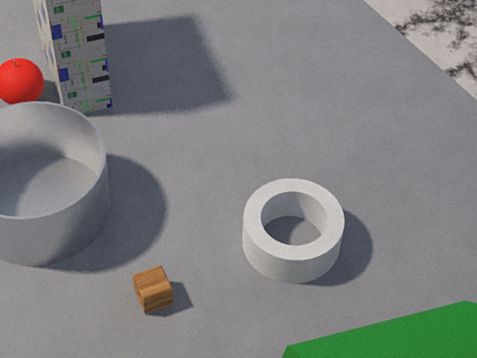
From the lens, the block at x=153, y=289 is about 103 cm away.
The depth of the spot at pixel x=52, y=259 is 108 cm.
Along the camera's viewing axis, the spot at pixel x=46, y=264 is 108 cm out.
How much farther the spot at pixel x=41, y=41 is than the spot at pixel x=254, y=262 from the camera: 22 cm.
